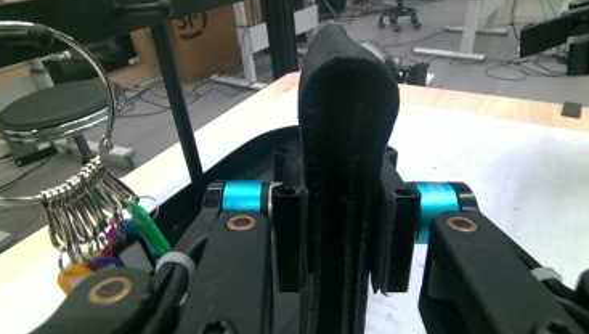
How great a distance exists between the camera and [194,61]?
2.425 m

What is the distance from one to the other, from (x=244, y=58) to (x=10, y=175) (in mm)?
1352

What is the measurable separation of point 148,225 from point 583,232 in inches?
12.81

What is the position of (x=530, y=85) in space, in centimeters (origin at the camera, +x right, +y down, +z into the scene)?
(136.1, -46.8, 196.5)

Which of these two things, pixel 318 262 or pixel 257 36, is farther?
pixel 257 36

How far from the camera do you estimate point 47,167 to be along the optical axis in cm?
168.1

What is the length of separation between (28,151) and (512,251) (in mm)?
2159

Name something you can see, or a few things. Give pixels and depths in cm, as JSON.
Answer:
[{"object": "wallet", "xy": [347, 126], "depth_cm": 7.5}]

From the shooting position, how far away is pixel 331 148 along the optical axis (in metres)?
0.077

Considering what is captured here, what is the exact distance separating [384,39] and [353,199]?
10.415 ft

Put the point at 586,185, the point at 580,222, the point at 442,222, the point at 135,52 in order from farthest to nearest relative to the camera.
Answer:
the point at 135,52, the point at 586,185, the point at 580,222, the point at 442,222

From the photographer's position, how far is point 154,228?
234mm

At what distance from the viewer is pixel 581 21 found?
0.272m

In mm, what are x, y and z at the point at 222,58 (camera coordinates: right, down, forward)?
(-523, -788, 2542)

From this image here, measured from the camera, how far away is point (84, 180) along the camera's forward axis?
20.0cm

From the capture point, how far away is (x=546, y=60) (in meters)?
2.287

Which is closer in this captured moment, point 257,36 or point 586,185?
point 586,185

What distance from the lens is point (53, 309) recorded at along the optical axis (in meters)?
0.256
